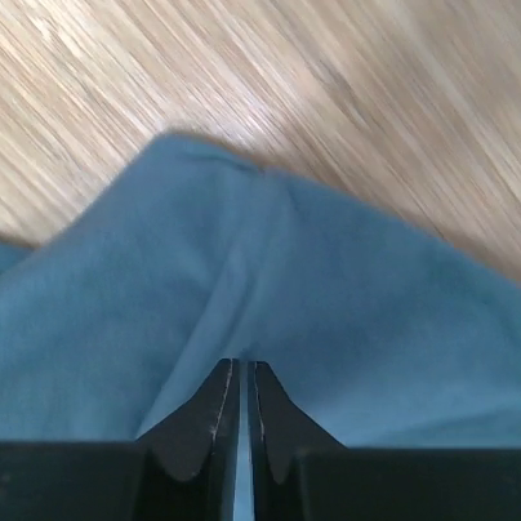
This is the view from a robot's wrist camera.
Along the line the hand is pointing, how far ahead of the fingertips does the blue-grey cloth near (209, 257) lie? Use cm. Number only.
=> 2.4
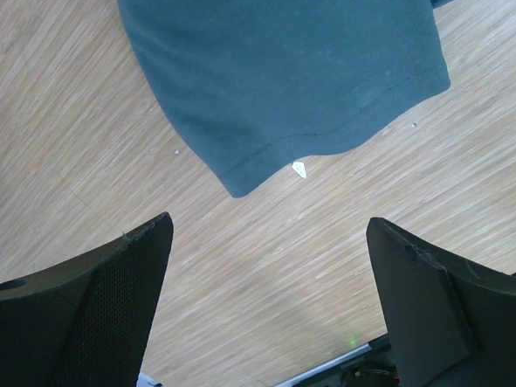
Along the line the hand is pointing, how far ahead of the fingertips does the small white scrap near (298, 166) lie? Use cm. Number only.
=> 10.2
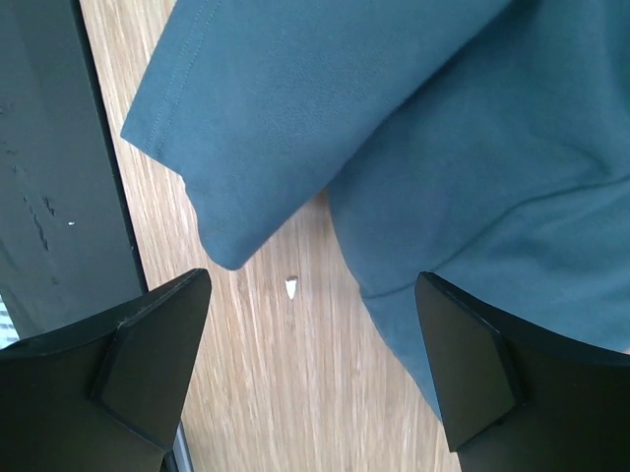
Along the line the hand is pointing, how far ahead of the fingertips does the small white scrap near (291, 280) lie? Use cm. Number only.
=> 4.3
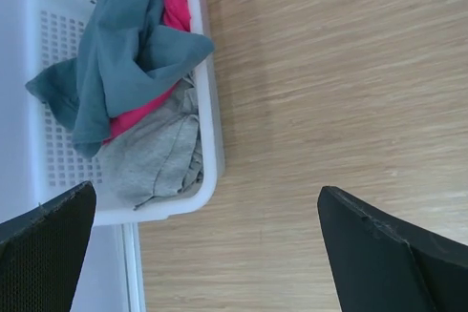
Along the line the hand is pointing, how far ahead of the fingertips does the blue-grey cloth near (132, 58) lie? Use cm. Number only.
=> 21.0
